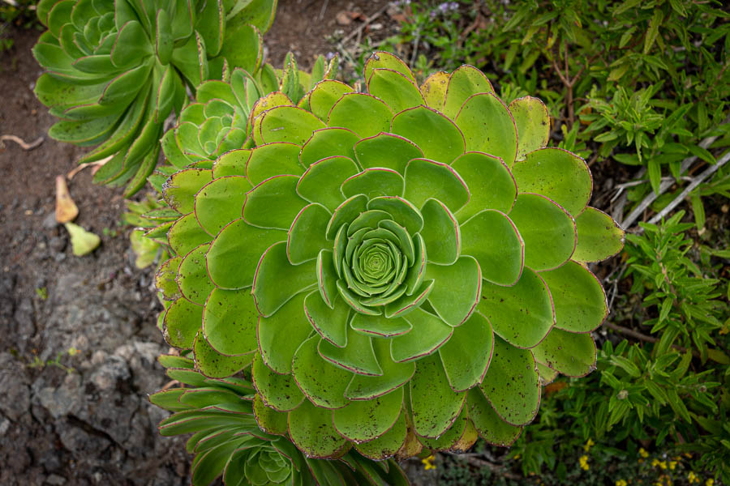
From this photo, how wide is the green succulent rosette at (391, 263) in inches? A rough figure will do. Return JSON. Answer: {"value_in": 13}
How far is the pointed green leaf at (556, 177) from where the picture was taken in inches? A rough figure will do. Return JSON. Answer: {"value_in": 16}
